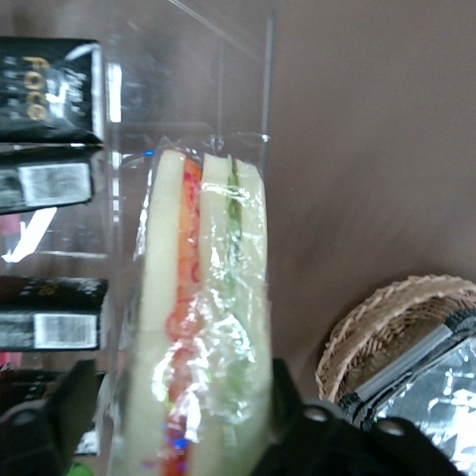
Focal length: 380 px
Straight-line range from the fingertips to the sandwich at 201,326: 3.6 cm.
